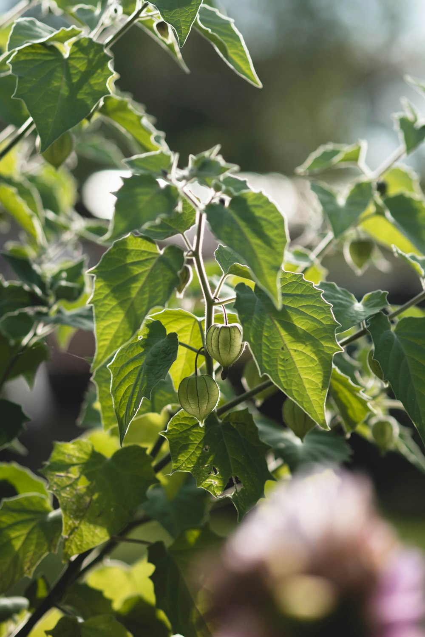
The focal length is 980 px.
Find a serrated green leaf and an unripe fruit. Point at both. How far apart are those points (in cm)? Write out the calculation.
Serrated green leaf: pixel (292, 341), depth ≈ 60.0 cm
Unripe fruit: pixel (224, 344), depth ≈ 59.2 cm
Offset in the image plane ≈ 4.2 cm
Depth offset = 60.0 - 59.2 = 0.8 cm
Distance = √(offset in the image plane² + depth offset²) = √(4.2² + 0.8²) = 4.3 cm
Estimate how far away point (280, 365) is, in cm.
59.1
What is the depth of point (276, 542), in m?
0.395
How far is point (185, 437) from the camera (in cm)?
64.1
